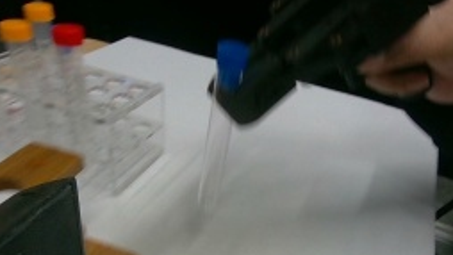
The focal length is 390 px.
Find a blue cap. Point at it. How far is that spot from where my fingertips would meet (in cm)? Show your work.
Where the fingertips would meet: pixel (270, 200), depth ≈ 11.2 cm
Blue cap: pixel (230, 49), depth ≈ 19.8 cm
Forward = object depth - fingertip depth = 19.8 - 11.2 = 8.6 cm
Right of the fingertips ≈ -1.2 cm
Down from the fingertips ≈ -7.3 cm
Straight-line distance = √(forward² + right² + down²) = √(8.6² + (-1.2)² + (-7.3)²) = 11.3 cm
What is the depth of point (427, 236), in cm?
32.7
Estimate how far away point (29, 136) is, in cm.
33.5
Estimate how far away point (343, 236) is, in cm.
31.7
